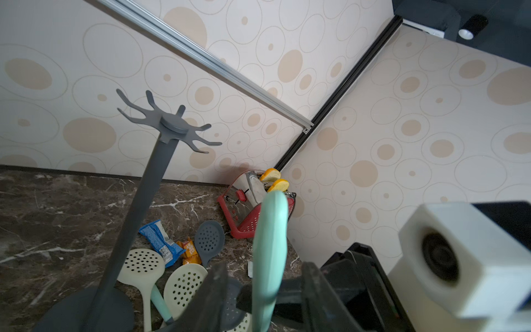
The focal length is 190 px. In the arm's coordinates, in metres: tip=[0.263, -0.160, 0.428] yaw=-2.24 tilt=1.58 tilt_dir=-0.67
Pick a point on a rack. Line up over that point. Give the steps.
Rack: pixel (137, 201)
Spot straight below the gripper: below the picture
Offset right in the picture ≈ -0.093 m
Offset up in the picture ≈ 0.113 m
Picture right, in the arm's axes = (cos(yaw), sin(yaw)) = (cos(-2.24), sin(-2.24)) = (-0.620, -0.784)
Picture up, in the arm's axes = (-sin(yaw), cos(yaw)) = (0.784, -0.620)
Move = offset right × picture right + offset up × picture up = -0.093 × (-0.620, -0.784) + 0.113 × (0.784, -0.620) = (0.146, 0.003) m
Goal = tip + move = (0.263, -0.160) + (0.146, 0.003) = (0.409, -0.157) m
Length of the move = √(0.146² + 0.003²) = 0.146 m
Lined up already (within 0.02 m)? 0.146 ≥ 0.02, so no
